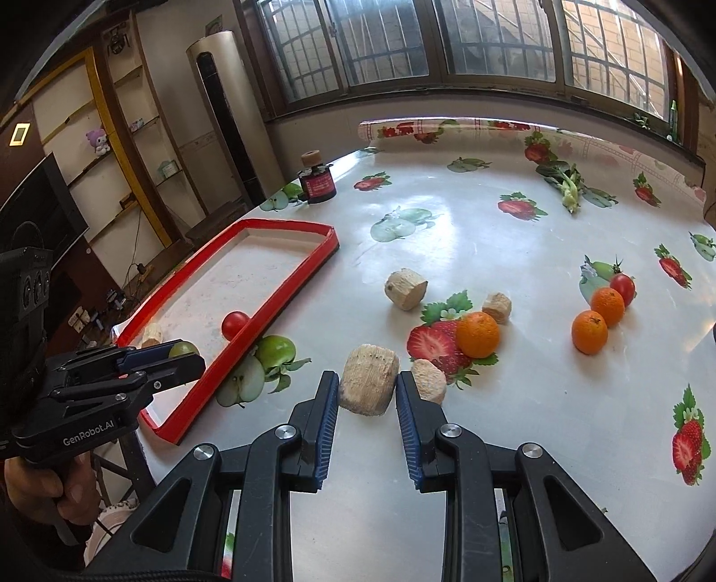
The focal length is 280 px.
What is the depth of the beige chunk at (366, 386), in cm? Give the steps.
Actual span ≈ 3.2 cm
Opposite edges: (359, 414), (377, 346)
Apparent span = √((377 - 359)² + (414 - 346)²) = 70 px
Distance = focal length · actual span / apparent span = 280 · 3.2 / 70 = 12.8 cm
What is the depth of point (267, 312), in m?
0.255
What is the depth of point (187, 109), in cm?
137.6
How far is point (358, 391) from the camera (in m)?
0.113
